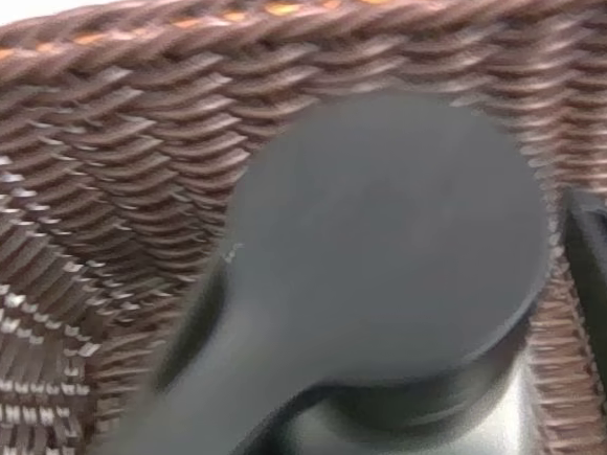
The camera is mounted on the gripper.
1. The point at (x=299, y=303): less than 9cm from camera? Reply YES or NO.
YES
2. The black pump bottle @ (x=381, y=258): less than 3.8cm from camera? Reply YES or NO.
NO
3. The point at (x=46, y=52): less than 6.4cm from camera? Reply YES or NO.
NO
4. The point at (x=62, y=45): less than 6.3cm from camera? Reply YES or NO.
NO
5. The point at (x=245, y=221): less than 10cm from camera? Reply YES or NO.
YES
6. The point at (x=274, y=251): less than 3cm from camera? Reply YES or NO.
NO
